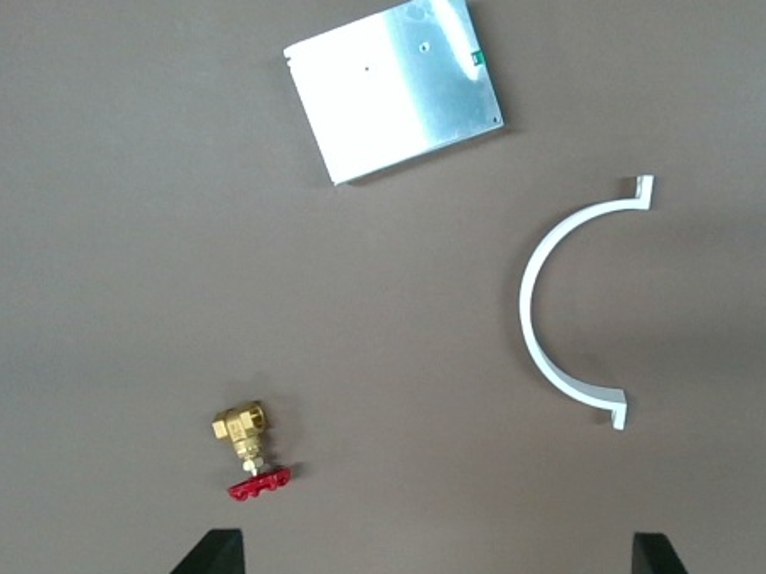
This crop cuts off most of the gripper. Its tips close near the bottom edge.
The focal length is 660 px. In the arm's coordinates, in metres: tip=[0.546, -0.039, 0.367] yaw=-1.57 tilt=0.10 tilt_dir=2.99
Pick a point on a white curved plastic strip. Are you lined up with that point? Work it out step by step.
White curved plastic strip: at (607, 398)
Going straight down, the gripper lands at: (473, 308)
Gap right in the image: about 0.106 m
Gap up in the image: about -0.071 m
Image right, in the arm's axes = (cos(yaw), sin(yaw)) = (cos(-1.57), sin(-1.57)) = (0.001, -1.000)
Image up, in the arm's axes = (-sin(yaw), cos(yaw)) = (1.000, 0.001)
Move = gap right * image right + gap up * image up = 0.106 * (0.001, -1.000) + (-0.071) * (1.000, 0.001) = (-0.071, -0.106) m
Goal = tip + move = (0.546, -0.039) + (-0.071, -0.106) = (0.475, -0.145) m
Length of the move = sqrt((-0.071)^2 + (-0.106)^2) = 0.128 m
Lined up (within 0.02 m)? 0.128 >= 0.02, so no
